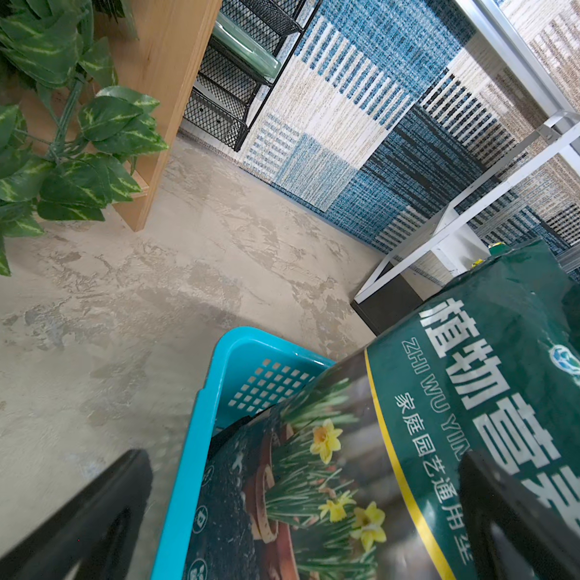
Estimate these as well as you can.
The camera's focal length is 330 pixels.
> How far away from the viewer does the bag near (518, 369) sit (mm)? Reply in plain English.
The bag near (518, 369) sits about 186 mm away.
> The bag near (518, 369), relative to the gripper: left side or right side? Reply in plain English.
The answer is right.
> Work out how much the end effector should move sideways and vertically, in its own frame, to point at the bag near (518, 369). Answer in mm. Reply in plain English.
Go 120 mm to the right and 38 mm down.
